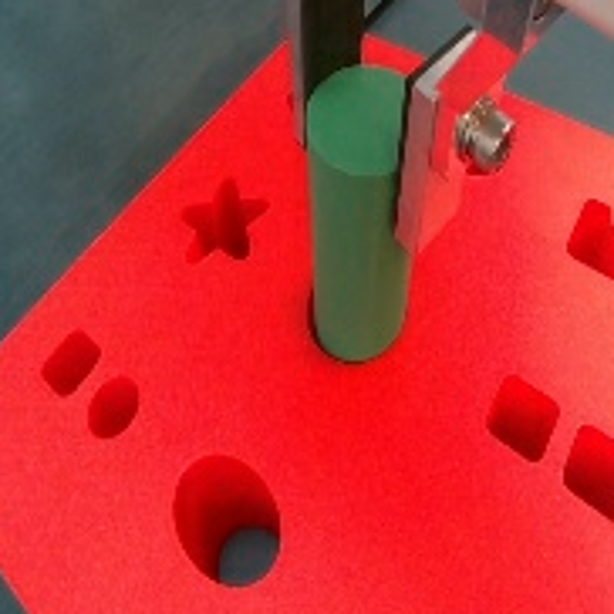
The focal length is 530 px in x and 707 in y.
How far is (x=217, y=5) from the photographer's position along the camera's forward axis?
30.6cm

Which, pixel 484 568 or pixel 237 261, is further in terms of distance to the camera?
pixel 237 261

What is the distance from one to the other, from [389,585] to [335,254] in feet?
0.23

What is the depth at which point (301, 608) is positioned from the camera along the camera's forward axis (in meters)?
0.15

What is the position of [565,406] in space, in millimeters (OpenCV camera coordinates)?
(81, 24, 163)

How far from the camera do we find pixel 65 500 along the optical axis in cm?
17.4

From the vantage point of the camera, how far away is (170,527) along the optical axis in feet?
0.54

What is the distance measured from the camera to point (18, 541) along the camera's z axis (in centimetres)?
17.1

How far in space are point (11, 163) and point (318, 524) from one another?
7.85 inches

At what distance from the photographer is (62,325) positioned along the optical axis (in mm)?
209

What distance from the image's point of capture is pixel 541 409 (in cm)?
17.0

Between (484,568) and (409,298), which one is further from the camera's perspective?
(409,298)

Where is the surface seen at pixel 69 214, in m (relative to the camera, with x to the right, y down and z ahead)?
(-0.118, -0.035, 0.266)

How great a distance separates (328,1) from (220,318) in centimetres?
9.9

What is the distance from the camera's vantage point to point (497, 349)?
0.576 ft

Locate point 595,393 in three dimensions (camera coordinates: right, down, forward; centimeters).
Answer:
(9.2, 2.1, 16.3)

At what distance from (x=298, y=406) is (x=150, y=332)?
0.207 ft

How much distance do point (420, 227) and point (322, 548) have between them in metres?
0.08

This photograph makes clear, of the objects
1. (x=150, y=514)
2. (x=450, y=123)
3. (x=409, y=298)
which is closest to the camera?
(x=450, y=123)

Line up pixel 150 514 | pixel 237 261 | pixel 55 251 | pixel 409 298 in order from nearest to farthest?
pixel 150 514 → pixel 409 298 → pixel 237 261 → pixel 55 251

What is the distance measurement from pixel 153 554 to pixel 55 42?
20.2cm

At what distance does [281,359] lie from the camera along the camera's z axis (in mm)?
187

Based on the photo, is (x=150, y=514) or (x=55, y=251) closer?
(x=150, y=514)
